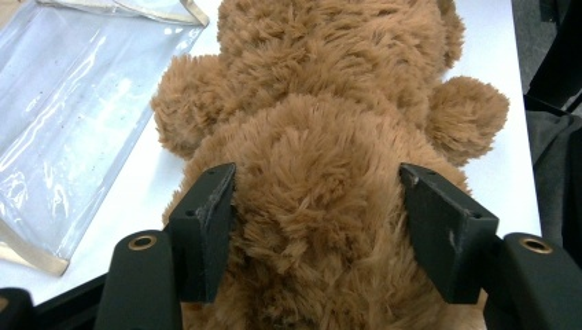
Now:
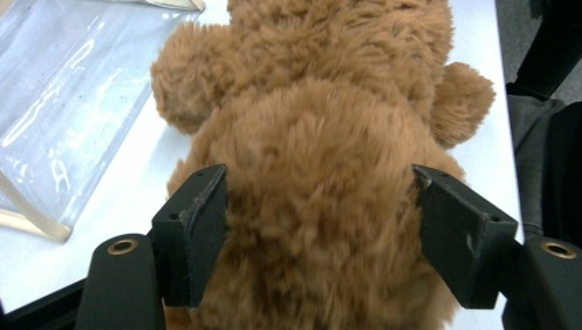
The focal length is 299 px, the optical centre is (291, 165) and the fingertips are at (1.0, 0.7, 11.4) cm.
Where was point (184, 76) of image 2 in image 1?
[179, 107]
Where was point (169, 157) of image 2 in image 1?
[167, 185]
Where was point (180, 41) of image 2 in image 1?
[174, 74]
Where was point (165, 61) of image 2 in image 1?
[162, 94]
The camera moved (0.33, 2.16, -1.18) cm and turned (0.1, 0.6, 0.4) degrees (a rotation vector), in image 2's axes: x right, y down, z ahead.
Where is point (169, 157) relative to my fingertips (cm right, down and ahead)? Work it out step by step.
In image 1: (167, 185)
Lens distortion: small
Without the rotation = (167, 185) rotated by (-0.1, -0.6, -0.4) degrees = (163, 186)
Shift in y = 186 - 157 = 29 px
Pixels from centre = 186 - 165 = 21 px
Depth = (focal length * move down - pixels from centre * move ahead) / shift = (299 * 2.16 - 21 * (-1.18)) / 29 = (645.84 - (-24.78)) / 29 = 670.62 / 29 = 23.1 cm
Right of the camera = (x - centre x) * depth / focal length = (169 - 291) * 23.1 / 299 = -9.4 cm
Down from the camera = (y - centre y) * depth / focal length = (157 - 165) * 23.1 / 299 = -0.6 cm
From the fingertips = (right, down, depth) - fingertips = (-9.4, -0.6, 23.1) - (1.0, 0.7, 11.4) = (-10.4, -1.3, 11.7) cm
Is that point where the fingertips would close? no
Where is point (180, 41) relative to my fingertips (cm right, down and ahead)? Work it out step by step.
In image 1: (174, 74)
Lens distortion: small
Without the rotation = (174, 74) rotated by (-0.1, -0.6, -0.4) degrees = (170, 75)
Shift in y = 75 - 41 = 34 px
Pixels from centre = 75 - 165 = -90 px
Depth = (focal length * move down - pixels from centre * move ahead) / shift = (299 * 2.16 - (-90) * (-1.18)) / 34 = (645.84 - 106.2) / 34 = 539.64 / 34 = 15.9 cm
Right of the camera = (x - centre x) * depth / focal length = (180 - 291) * 15.9 / 299 = -5.9 cm
Down from the camera = (y - centre y) * depth / focal length = (41 - 165) * 15.9 / 299 = -6.6 cm
From the fingertips = (right, down, depth) - fingertips = (-5.9, -6.6, 15.9) - (1.0, 0.7, 11.4) = (-6.9, -7.3, 4.5) cm
Is that point where the fingertips would close? no
